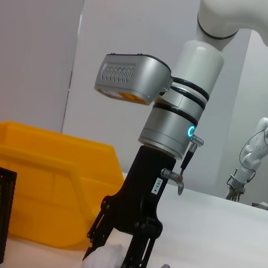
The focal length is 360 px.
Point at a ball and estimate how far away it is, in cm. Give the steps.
Position in the image: (108, 257)
Endpoints: (88, 256), (124, 256)
Span in pixels = 124 - 88 = 36 px
Real span: about 3.8 cm
Depth = focal length * real span / span in pixels = 360 * 3.8 / 36 = 38.0 cm
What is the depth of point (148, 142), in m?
0.406
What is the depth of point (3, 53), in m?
0.626
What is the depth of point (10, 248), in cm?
45.5
